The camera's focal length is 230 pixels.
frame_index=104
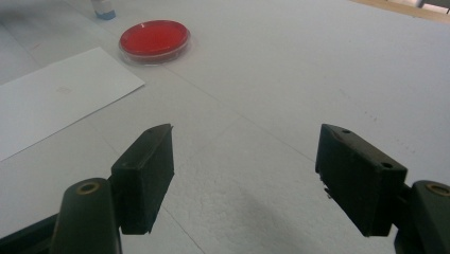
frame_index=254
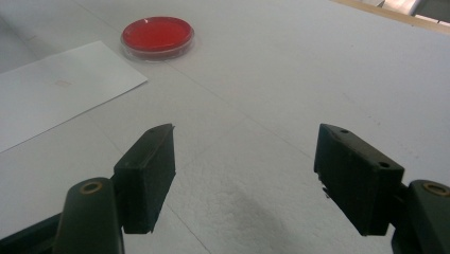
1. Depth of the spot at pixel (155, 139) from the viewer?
Somewhere near 3.3 inches.
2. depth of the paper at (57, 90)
Its depth is about 8.0 inches.
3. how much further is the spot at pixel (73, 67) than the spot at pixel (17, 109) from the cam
Something like 1.6 inches.
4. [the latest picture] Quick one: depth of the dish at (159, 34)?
9.9 inches.
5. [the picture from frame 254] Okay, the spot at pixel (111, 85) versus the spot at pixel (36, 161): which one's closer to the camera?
That's the spot at pixel (36, 161).
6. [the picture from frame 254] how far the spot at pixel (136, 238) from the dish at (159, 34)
roughly 8.2 inches
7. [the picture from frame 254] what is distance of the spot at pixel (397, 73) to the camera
About 9.4 inches from the camera.
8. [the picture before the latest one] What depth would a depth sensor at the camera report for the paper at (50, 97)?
8.3 inches from the camera.
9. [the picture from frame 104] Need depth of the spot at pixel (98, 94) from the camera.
Maybe 8.4 inches.
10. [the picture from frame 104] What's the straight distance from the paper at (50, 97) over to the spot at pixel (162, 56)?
Estimated: 4.4 inches.
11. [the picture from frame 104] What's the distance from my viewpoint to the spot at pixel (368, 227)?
About 2.8 inches.
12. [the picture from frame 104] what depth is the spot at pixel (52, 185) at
It's roughly 6.0 inches from the lens.
